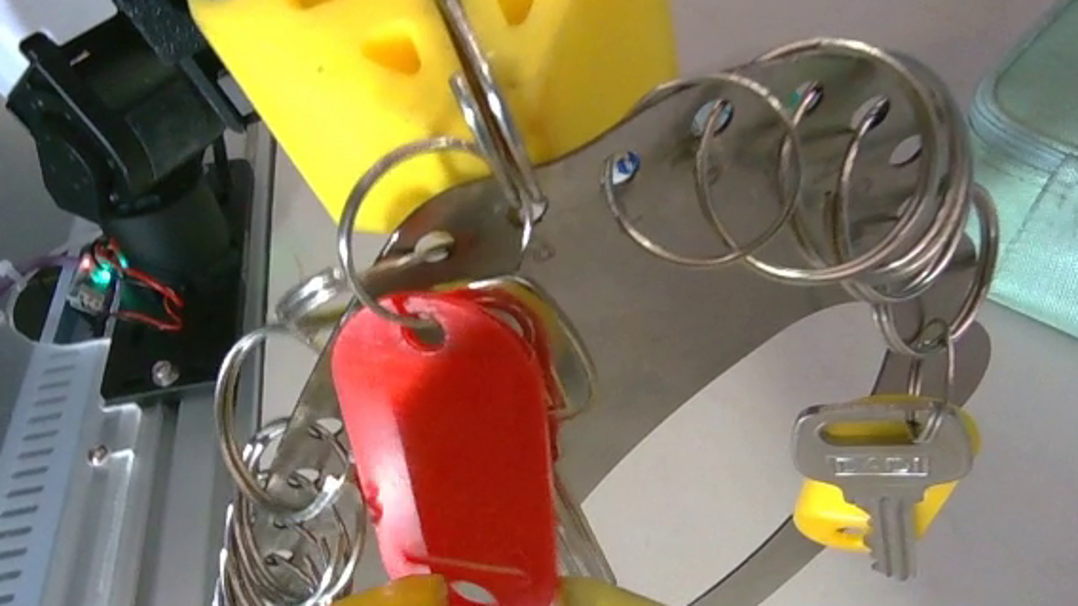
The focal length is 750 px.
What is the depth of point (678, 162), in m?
0.07
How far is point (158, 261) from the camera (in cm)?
39.4
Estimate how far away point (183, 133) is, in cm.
35.1
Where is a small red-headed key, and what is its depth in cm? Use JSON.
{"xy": [445, 418], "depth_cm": 7.3}
